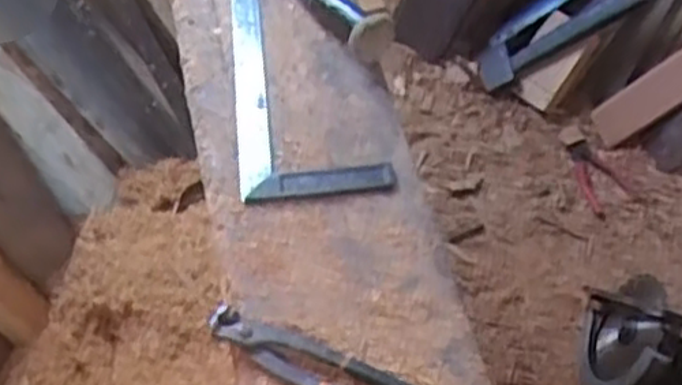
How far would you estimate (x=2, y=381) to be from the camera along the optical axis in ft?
3.598

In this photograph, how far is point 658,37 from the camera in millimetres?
1547

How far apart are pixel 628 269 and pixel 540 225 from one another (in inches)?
6.12

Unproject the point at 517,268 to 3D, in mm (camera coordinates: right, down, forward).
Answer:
(281, 121, 1406)

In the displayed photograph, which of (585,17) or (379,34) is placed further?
(585,17)

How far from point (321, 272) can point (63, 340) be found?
22.26 inches

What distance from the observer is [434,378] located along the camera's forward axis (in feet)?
2.111

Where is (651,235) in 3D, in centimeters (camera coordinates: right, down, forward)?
(50.9, 7.0, 143.2)

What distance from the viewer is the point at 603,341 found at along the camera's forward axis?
125.4 centimetres

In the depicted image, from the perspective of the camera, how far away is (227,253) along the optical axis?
0.718 meters

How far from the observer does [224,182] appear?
75.9 centimetres

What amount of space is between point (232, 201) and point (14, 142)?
509 mm

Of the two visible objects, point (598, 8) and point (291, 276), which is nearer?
point (291, 276)

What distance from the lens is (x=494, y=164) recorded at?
1.501 metres

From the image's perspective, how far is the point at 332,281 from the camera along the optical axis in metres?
0.699

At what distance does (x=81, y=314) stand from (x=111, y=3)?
1.380 ft

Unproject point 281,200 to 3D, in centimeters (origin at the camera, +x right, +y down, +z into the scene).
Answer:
(-4.9, 0.6, 74.8)

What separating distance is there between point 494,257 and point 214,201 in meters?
0.756

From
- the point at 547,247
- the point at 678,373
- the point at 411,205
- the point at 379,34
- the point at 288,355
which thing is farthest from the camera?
the point at 547,247

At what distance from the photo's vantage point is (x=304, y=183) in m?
0.754

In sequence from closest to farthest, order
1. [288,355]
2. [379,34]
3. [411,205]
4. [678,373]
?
[288,355], [411,205], [379,34], [678,373]

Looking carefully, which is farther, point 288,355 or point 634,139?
point 634,139

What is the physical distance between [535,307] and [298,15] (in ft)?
2.287
